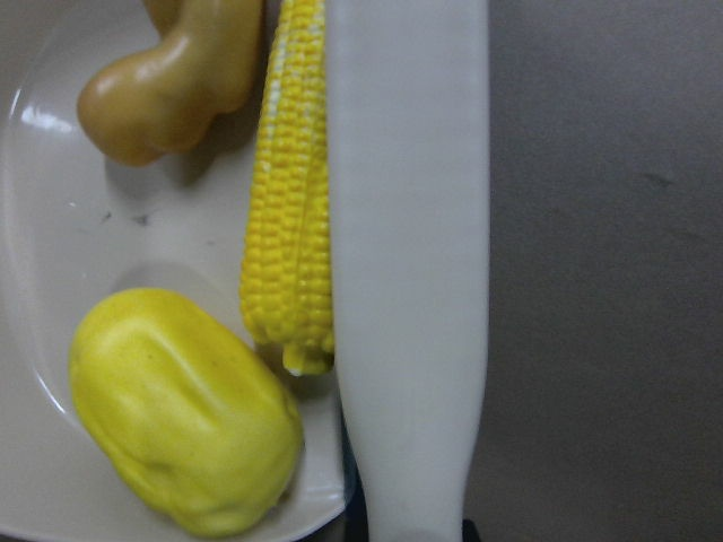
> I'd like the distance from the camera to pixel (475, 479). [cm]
Around 19.0 centimetres.
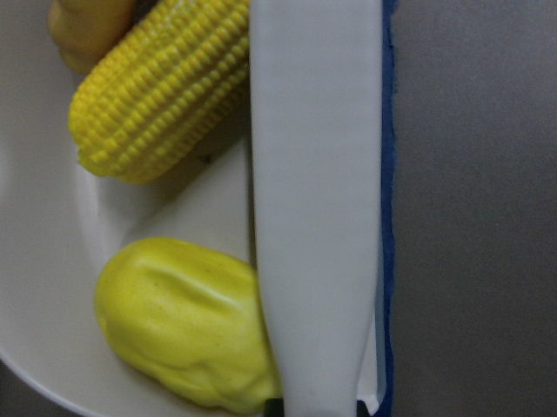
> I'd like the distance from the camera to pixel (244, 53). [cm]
Around 16.0 centimetres.
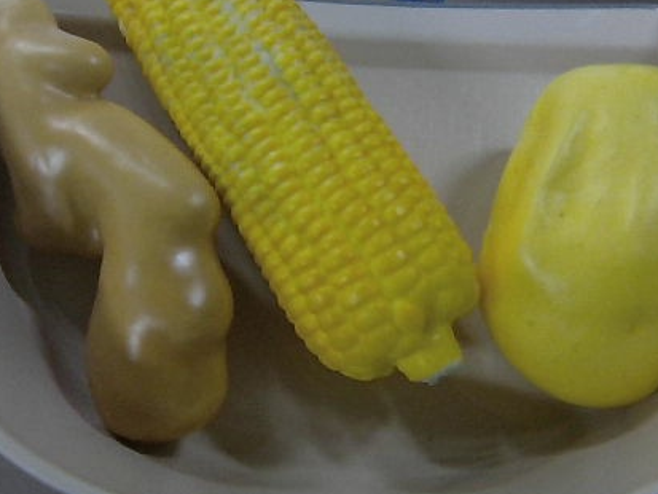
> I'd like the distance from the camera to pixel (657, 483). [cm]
Around 15.8 centimetres.
